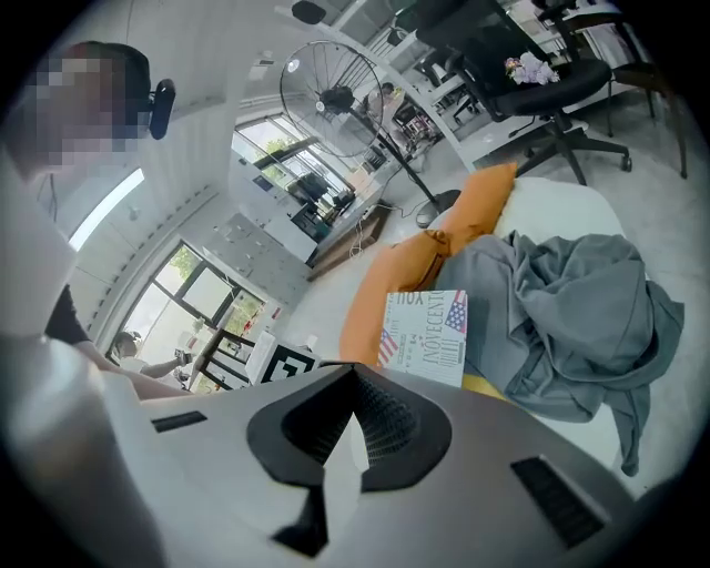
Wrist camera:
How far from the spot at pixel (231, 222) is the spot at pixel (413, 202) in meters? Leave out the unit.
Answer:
2.91
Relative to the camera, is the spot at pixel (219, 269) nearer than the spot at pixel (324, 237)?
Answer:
Yes.
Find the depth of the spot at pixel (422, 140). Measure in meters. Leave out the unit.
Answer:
1.34
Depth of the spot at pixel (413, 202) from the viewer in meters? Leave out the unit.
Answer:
1.63
